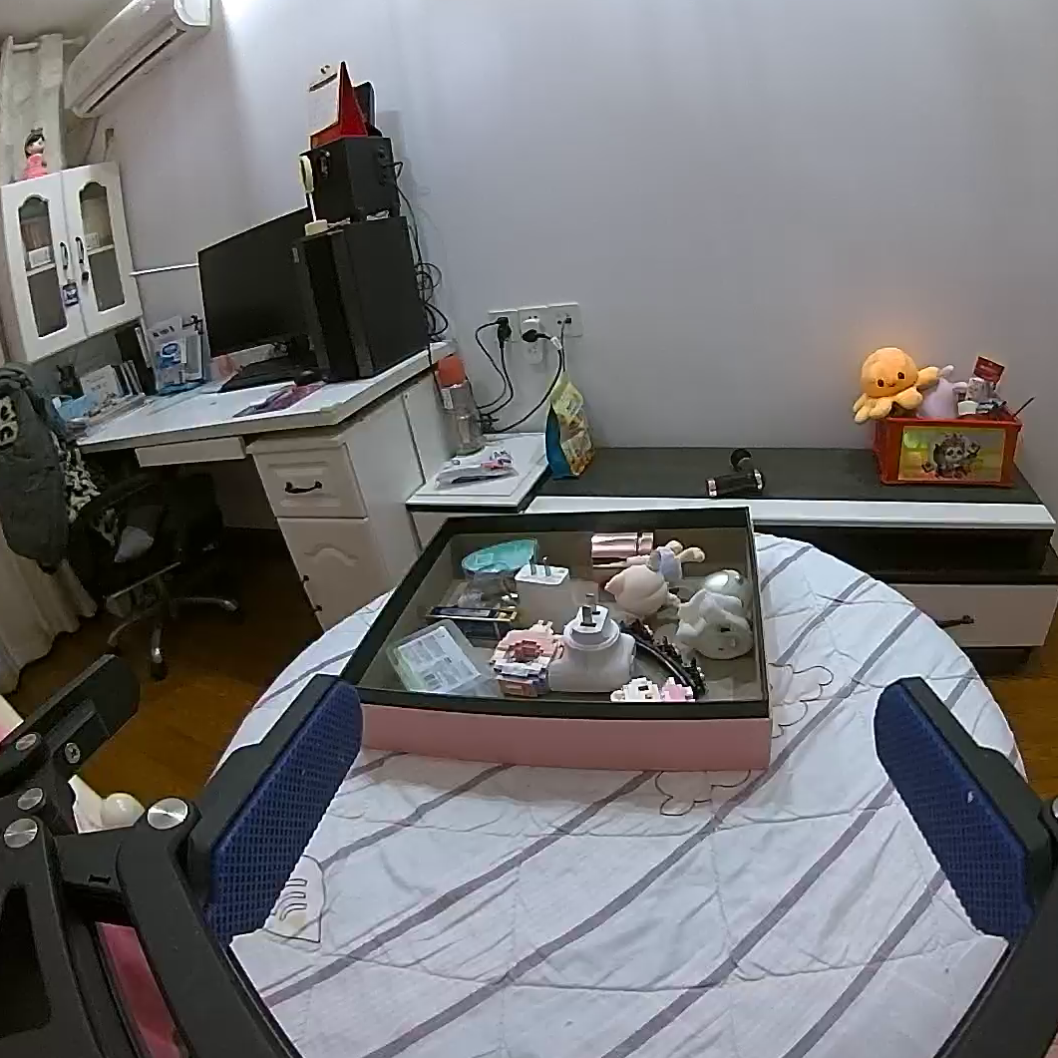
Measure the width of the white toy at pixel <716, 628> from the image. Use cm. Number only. 5.4
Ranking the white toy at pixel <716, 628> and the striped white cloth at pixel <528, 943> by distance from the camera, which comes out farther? white toy
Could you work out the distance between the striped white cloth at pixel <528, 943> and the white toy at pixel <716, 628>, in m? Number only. 0.244
